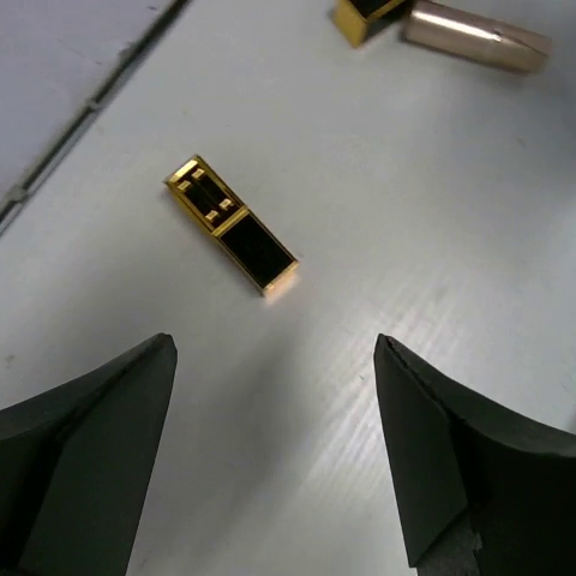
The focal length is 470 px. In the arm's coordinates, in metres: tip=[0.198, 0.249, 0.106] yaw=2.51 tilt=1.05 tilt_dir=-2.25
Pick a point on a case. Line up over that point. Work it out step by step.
Case: at (234, 225)
Spot straight below the gripper: (263, 355)
Offset right in the picture: about -0.016 m
Offset up in the picture: about 0.063 m
Picture right, in the arm's axes = (cos(yaw), sin(yaw)) = (cos(2.51), sin(2.51)) = (-0.807, 0.590)
Picture up, in the arm's axes = (-sin(yaw), cos(yaw)) = (-0.590, -0.807)
Move = offset right * picture right + offset up * picture up = -0.016 * (-0.807, 0.590) + 0.063 * (-0.590, -0.807) = (-0.024, -0.060) m
New position = tip + move = (0.198, 0.249) + (-0.024, -0.060) = (0.174, 0.189) m
Length of the move = sqrt((-0.024)^2 + (-0.060)^2) = 0.065 m
Lined up to begin with (within 0.02 m)? 0.065 >= 0.02, so no
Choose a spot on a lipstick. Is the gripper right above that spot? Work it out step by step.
Lipstick: at (474, 34)
Spot straight below the gripper: (263, 355)
Offset right in the picture: about 0.112 m
Offset up in the picture: about 0.177 m
Picture right, in the arm's axes = (cos(yaw), sin(yaw)) = (cos(2.51), sin(2.51)) = (-0.807, 0.590)
Picture up, in the arm's axes = (-sin(yaw), cos(yaw)) = (-0.590, -0.807)
Move = offset right * picture right + offset up * picture up = 0.112 * (-0.807, 0.590) + 0.177 * (-0.590, -0.807) = (-0.195, -0.077) m
New position = tip + move = (0.198, 0.249) + (-0.195, -0.077) = (0.003, 0.172) m
Length of the move = sqrt((-0.195)^2 + (-0.077)^2) = 0.210 m
Lined up (within 0.02 m)? 0.210 >= 0.02, so no
